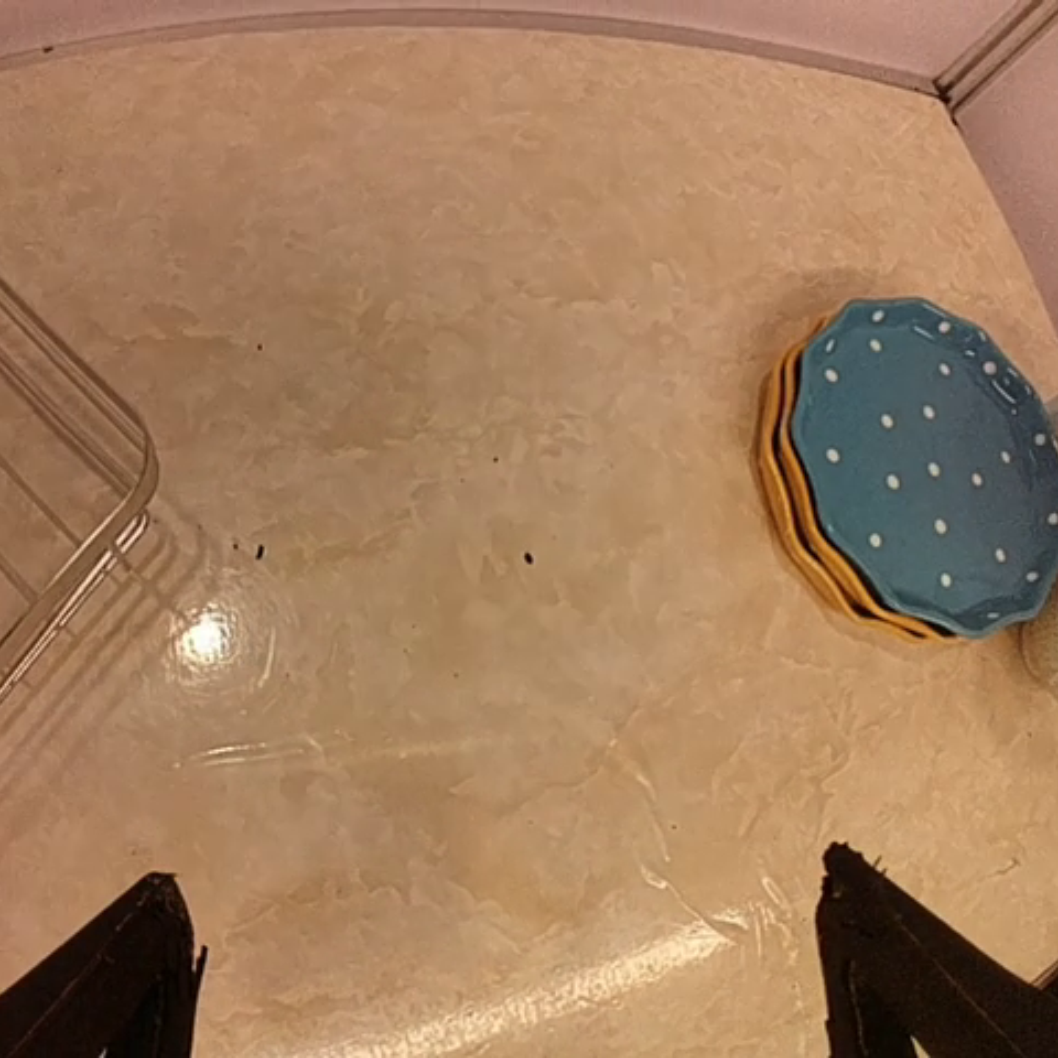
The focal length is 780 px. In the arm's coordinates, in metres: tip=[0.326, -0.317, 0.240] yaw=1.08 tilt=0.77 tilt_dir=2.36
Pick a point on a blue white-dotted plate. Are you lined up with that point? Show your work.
Blue white-dotted plate: pixel (924, 446)
Spot straight below the gripper: (351, 799)
Gap right in the image ≈ 0.296 m
Gap up in the image ≈ 0.167 m
Image right, in the arm's axes = (cos(yaw), sin(yaw)) = (cos(1.08), sin(1.08)) = (0.471, 0.882)
Image up, in the arm's axes = (-sin(yaw), cos(yaw)) = (-0.882, 0.471)
Move = gap right · image right + gap up · image up = 0.296 · (0.471, 0.882) + 0.167 · (-0.882, 0.471) = (-0.008, 0.340) m
New position = tip + move = (0.326, -0.317) + (-0.008, 0.340) = (0.318, 0.023) m
Length of the move = √((-0.008)² + 0.340²) = 0.340 m
Lined up (within 0.02 m)? 0.340 ≥ 0.02, so no
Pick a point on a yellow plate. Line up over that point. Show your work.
Yellow plate: pixel (787, 461)
Spot straight below the gripper: (351, 799)
Gap right in the image ≈ 0.204 m
Gap up in the image ≈ 0.152 m
Image right, in the arm's axes = (cos(yaw), sin(yaw)) = (cos(1.08), sin(1.08)) = (0.471, 0.882)
Image up, in the arm's axes = (-sin(yaw), cos(yaw)) = (-0.882, 0.471)
Move = gap right · image right + gap up · image up = 0.204 · (0.471, 0.882) + 0.152 · (-0.882, 0.471) = (-0.038, 0.252) m
New position = tip + move = (0.326, -0.317) + (-0.038, 0.252) = (0.288, -0.065) m
Length of the move = √((-0.038)² + 0.252²) = 0.255 m
Already lined up (within 0.02 m)? 0.255 ≥ 0.02, so no
